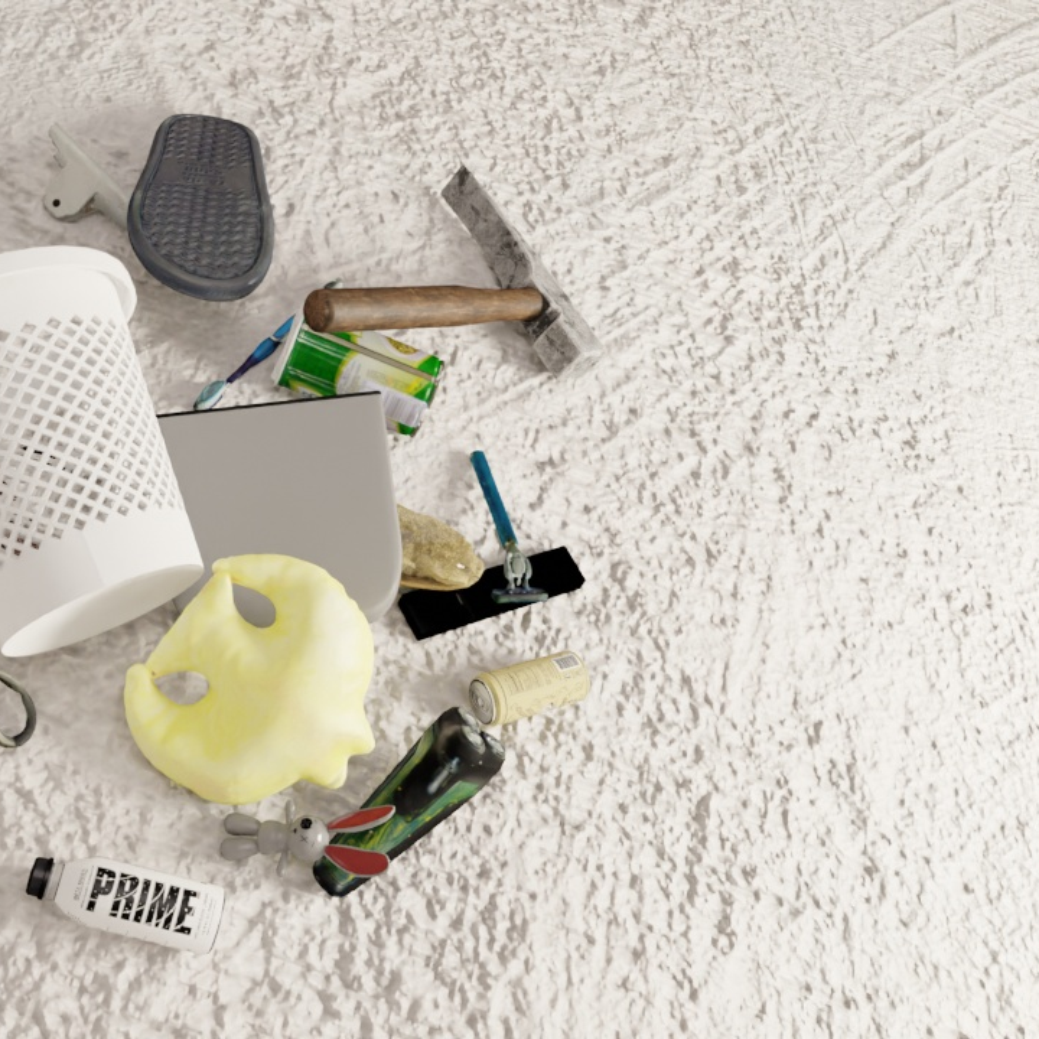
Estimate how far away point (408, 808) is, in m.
0.833
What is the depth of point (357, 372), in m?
0.989
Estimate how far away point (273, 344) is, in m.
1.039
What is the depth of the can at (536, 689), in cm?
94.1
